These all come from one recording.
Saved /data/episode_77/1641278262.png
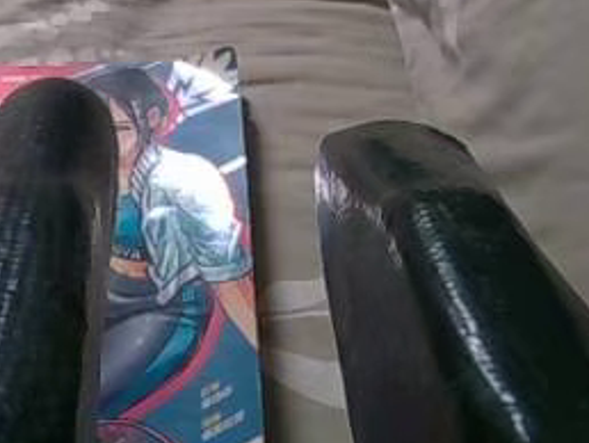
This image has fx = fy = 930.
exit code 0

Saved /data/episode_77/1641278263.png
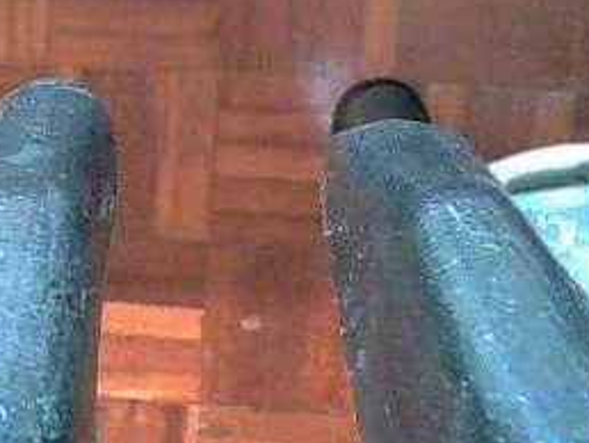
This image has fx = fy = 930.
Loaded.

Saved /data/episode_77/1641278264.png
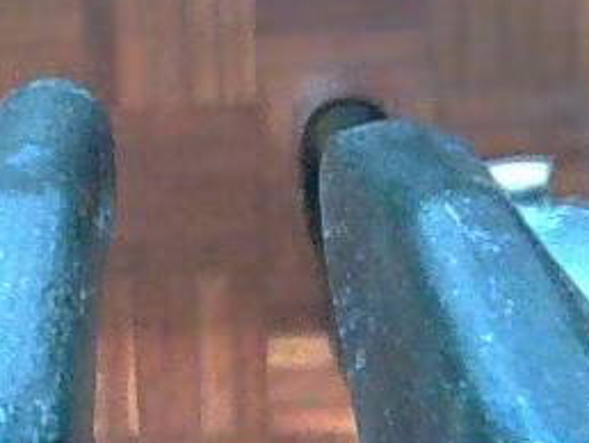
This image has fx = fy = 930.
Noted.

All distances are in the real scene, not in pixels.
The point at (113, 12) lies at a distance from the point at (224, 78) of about 98 millimeters.
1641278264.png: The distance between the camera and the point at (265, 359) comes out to 739 millimeters.
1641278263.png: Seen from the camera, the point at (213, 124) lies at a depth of 677 millimeters.
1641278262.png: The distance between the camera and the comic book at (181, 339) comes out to 321 millimeters.
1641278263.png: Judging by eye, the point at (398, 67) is 677 millimeters from the camera.
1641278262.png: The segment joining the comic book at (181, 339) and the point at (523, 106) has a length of 139 millimeters.
